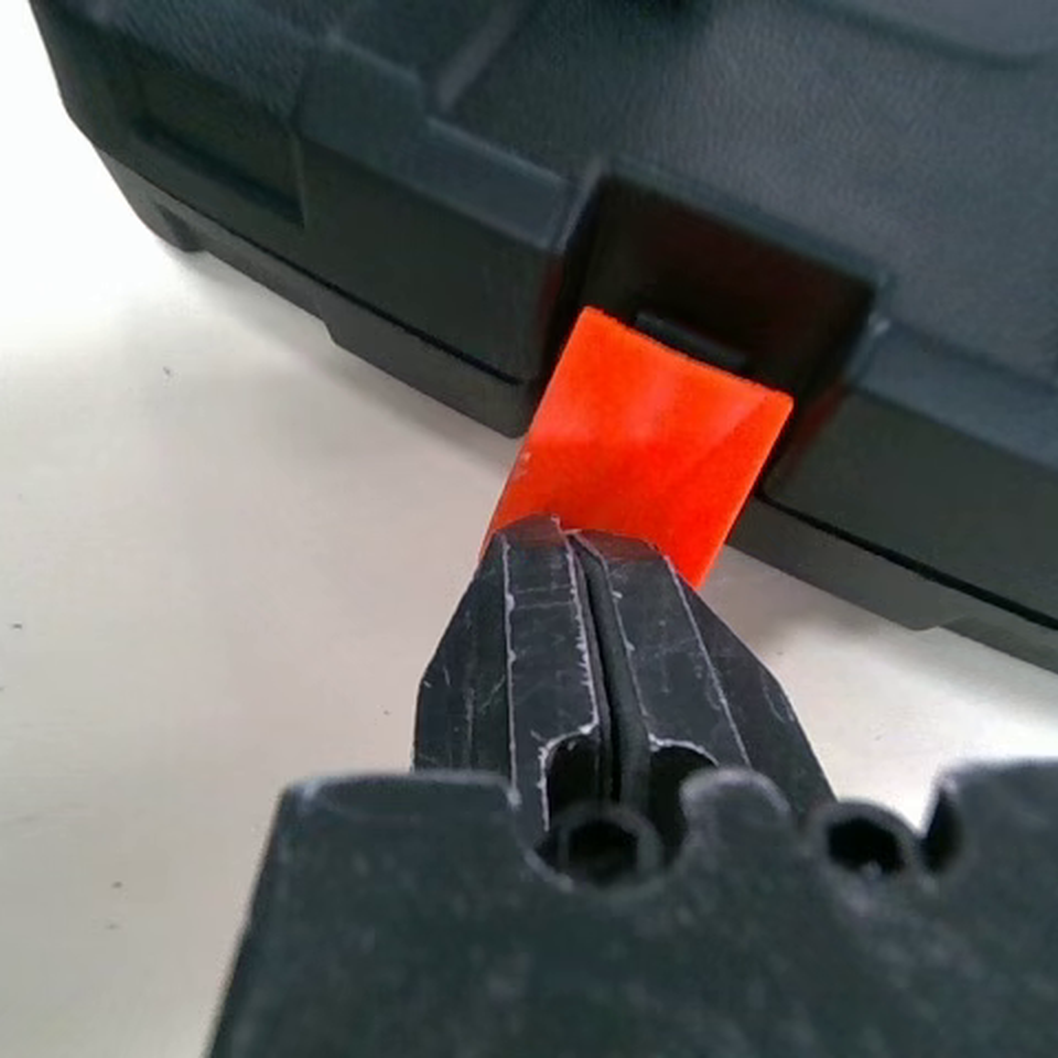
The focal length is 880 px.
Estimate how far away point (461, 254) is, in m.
0.106
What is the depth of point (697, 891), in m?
0.047
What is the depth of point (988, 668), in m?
0.136
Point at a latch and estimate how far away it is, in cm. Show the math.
Pixel: (662, 441)
Edges: (532, 422), (739, 514)
Size in the image = √((739 - 532)² + (514 - 422)²) = 227 px
True size ≈ 2.6 cm
Distance from the camera = focal length · true size / size in the image = 880 · 2.6 / 227 = 10.1 cm
